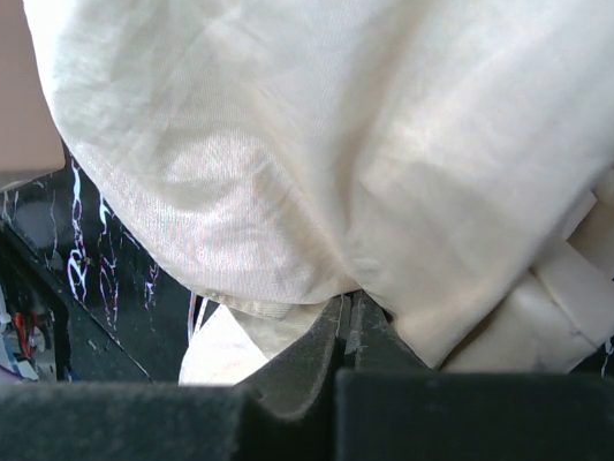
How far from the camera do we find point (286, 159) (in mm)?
126

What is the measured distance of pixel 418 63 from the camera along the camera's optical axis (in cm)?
10.0

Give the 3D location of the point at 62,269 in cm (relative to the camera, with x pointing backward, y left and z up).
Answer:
(-35.0, 15.7, -2.6)

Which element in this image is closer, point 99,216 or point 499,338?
point 499,338

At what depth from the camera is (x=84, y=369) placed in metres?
0.366

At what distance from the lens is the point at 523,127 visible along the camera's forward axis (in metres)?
0.087

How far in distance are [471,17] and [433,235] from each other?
4.4 cm

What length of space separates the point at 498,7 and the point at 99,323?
30.1 centimetres

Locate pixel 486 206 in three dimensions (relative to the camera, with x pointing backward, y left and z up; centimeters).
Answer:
(-9.5, -3.6, 0.5)

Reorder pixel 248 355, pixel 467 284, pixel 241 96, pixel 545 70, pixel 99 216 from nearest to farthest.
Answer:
pixel 545 70, pixel 467 284, pixel 241 96, pixel 248 355, pixel 99 216

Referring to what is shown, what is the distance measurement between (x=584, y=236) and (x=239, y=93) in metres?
0.086

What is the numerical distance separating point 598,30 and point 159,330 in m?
0.238

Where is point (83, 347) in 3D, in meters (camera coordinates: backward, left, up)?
(-0.356, 0.148, -0.079)

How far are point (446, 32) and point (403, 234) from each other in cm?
4.3

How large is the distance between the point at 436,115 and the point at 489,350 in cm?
5.4

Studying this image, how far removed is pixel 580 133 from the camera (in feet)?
0.269

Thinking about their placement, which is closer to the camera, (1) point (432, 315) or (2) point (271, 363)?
(2) point (271, 363)

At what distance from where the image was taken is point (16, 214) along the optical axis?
40.2 centimetres

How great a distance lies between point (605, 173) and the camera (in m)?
0.091

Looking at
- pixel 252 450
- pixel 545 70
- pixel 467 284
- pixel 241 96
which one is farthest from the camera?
pixel 241 96

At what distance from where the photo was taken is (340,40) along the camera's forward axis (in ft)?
0.341

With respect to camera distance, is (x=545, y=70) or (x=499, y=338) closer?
(x=545, y=70)

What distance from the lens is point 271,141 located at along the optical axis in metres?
0.126
